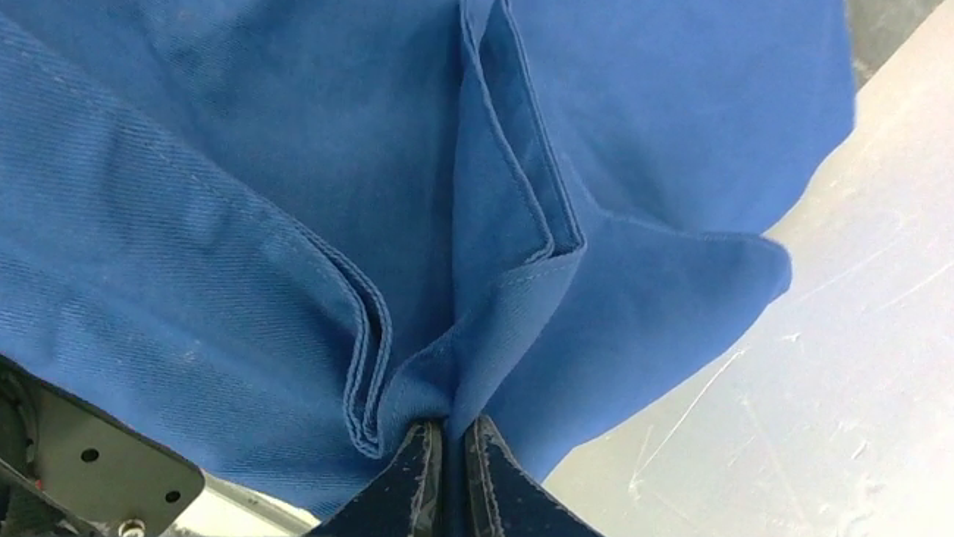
Q: How far is the cloth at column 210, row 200 laterally from where the fingertips are, in cm?
A: left: 5.4 cm
Q: Forward distance along the gripper's axis, fingertips to the cloth, in cm?
A: around 3.4 cm
